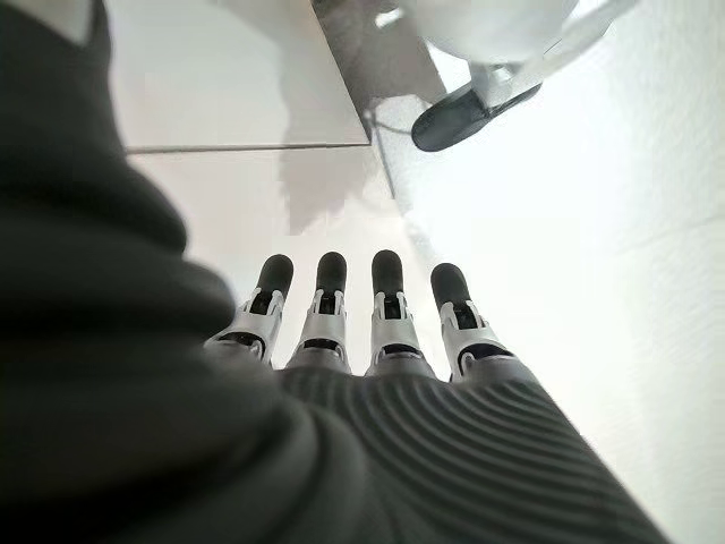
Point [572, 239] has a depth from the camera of 0.594 m.
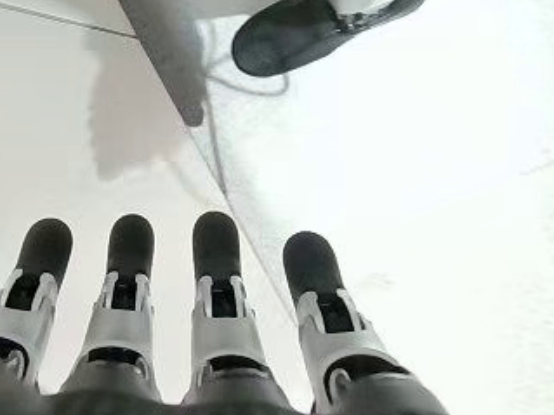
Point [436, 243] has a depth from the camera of 0.675 m.
